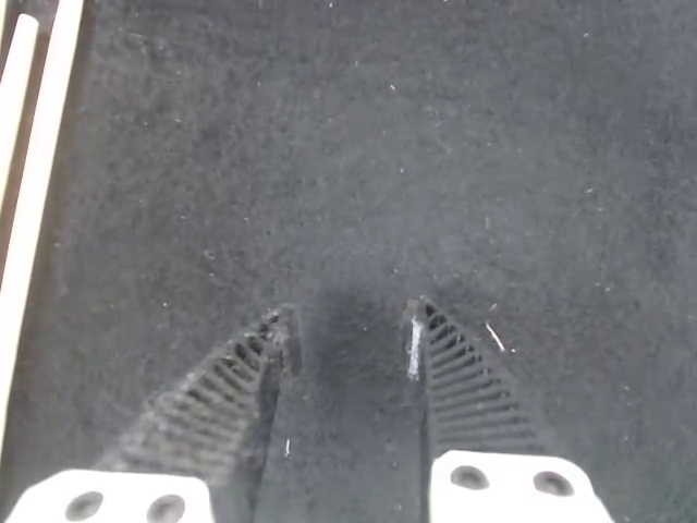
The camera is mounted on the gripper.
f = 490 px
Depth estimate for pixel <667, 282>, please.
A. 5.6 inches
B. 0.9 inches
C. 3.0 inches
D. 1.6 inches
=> A.
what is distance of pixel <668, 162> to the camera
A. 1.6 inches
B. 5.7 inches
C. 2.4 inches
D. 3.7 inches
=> B.
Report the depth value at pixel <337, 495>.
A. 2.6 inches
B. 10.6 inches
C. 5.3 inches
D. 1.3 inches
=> C.
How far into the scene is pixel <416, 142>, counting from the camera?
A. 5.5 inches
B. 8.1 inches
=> A.
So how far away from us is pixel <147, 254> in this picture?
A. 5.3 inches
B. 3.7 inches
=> A.
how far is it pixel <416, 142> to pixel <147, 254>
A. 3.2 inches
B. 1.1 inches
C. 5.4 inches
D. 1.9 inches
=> A.
